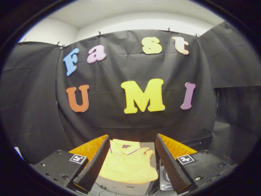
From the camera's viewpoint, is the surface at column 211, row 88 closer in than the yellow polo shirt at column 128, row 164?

no

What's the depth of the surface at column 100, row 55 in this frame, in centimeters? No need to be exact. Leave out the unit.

78

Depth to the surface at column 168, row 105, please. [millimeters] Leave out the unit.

765

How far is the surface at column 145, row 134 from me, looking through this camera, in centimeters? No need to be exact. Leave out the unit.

83

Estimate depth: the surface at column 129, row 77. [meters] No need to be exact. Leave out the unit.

0.77

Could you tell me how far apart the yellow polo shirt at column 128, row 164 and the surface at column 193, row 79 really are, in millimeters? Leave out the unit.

918

